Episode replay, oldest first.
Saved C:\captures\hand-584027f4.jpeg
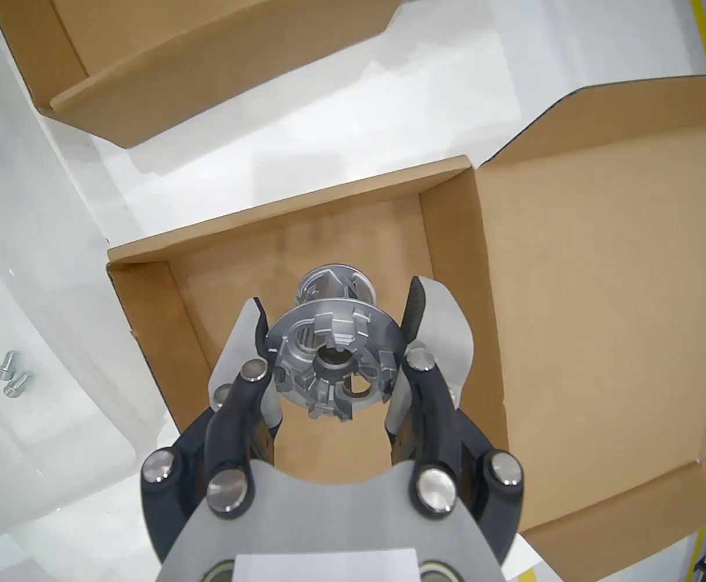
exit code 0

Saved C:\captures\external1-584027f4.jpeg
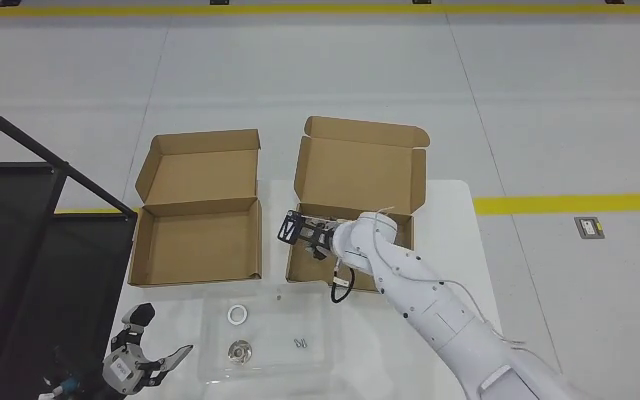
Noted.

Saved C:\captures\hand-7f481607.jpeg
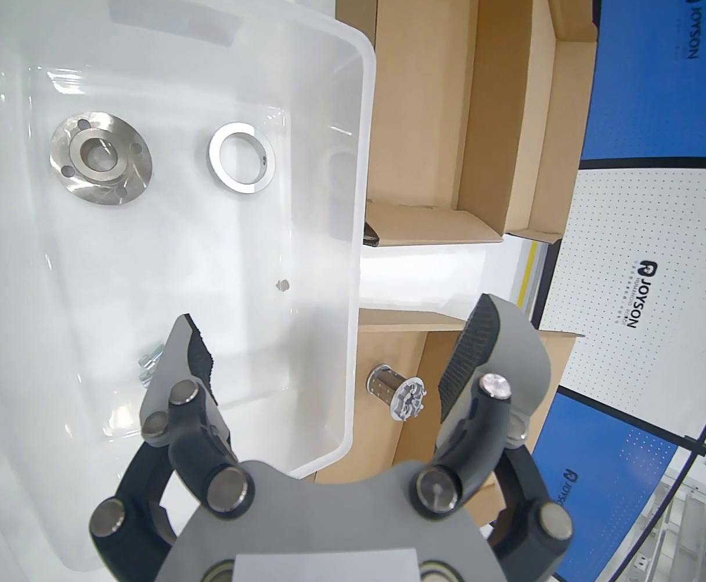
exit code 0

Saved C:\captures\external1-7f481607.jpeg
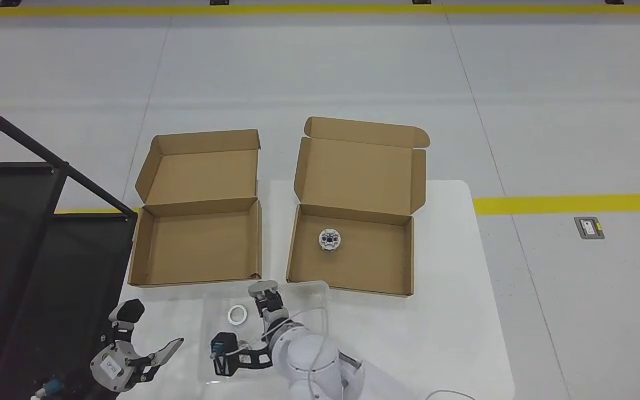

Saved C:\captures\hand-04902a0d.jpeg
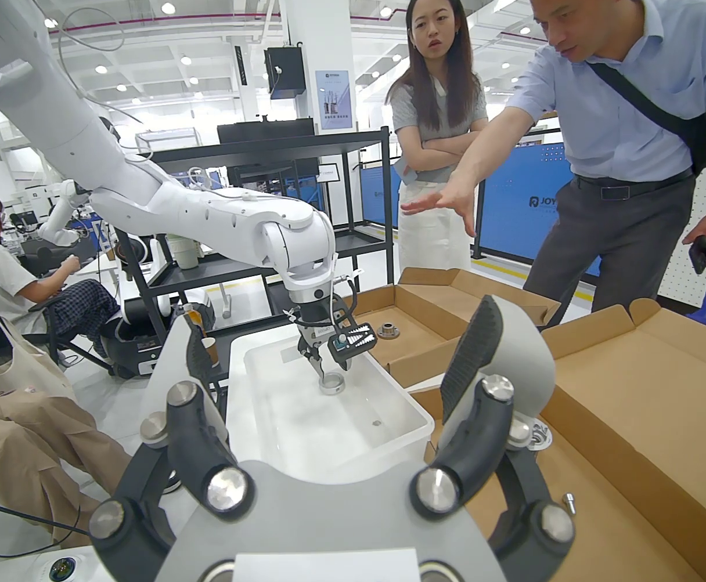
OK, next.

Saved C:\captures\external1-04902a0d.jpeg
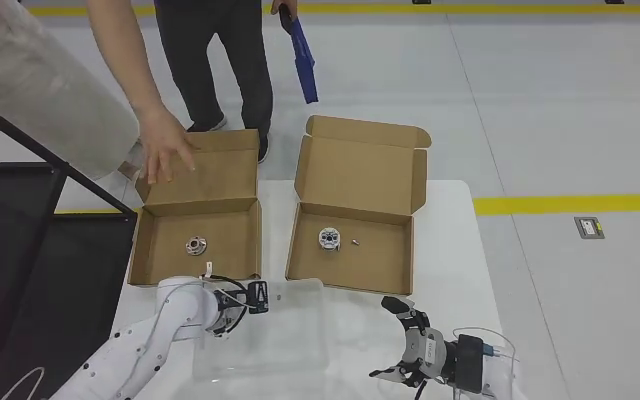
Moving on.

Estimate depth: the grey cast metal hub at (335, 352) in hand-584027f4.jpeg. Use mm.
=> 114
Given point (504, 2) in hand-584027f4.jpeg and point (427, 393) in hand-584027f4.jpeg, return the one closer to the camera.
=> point (427, 393) in hand-584027f4.jpeg
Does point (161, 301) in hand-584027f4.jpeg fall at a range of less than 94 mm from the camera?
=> No
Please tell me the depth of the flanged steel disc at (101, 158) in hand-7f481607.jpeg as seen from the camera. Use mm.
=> 169
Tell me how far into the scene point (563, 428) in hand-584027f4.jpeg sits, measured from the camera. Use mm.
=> 209
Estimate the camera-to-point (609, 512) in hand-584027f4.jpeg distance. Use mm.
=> 226
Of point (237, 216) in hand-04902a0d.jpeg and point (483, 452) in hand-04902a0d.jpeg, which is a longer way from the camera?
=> point (237, 216) in hand-04902a0d.jpeg
